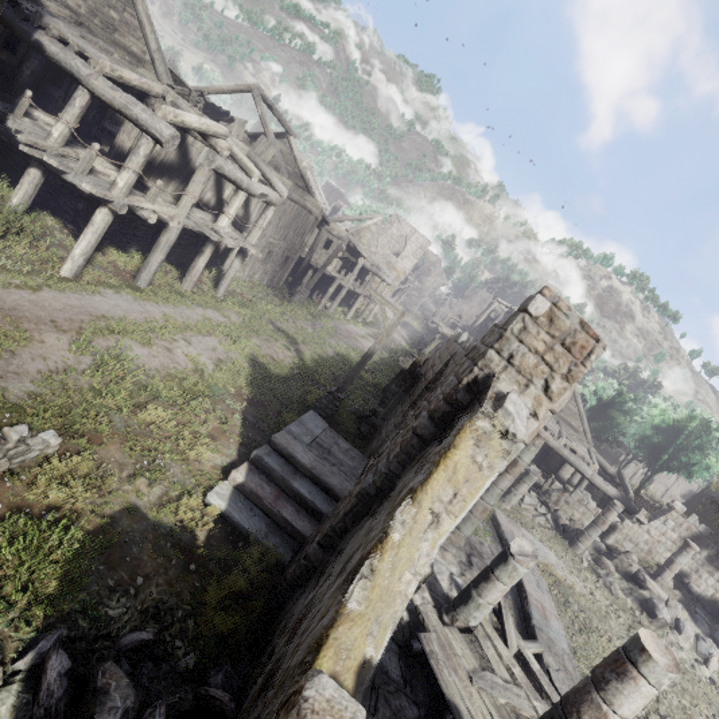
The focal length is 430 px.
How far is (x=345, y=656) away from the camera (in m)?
4.75

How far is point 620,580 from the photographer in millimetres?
17342

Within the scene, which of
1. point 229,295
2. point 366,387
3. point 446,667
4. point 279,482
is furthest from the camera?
point 366,387

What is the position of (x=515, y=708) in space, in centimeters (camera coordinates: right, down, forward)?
(261, 578, 727)

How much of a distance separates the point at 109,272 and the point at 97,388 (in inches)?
258

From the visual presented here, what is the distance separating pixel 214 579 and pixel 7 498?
324 cm

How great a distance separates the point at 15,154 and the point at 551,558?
23580mm

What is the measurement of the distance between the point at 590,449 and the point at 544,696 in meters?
19.1

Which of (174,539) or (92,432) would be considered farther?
(92,432)

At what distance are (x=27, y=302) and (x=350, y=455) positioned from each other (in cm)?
868

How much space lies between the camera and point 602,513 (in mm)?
18004

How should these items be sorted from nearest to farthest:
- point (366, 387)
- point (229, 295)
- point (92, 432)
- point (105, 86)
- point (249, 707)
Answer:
point (249, 707) < point (92, 432) < point (105, 86) < point (229, 295) < point (366, 387)

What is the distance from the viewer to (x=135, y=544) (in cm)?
714

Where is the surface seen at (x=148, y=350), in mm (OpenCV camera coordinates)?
(-5314, -264, 11305)

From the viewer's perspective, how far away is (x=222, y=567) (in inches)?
307

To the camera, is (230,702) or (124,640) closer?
(230,702)

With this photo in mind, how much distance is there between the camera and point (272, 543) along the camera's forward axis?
8778mm

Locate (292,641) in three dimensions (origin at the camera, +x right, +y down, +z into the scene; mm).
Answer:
(-807, 3490, 5582)

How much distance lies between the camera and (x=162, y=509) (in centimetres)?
783

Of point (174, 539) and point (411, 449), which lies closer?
point (411, 449)

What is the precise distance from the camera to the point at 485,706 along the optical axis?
6.91 meters

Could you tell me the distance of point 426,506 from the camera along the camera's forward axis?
18.2ft

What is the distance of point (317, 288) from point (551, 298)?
29680 mm
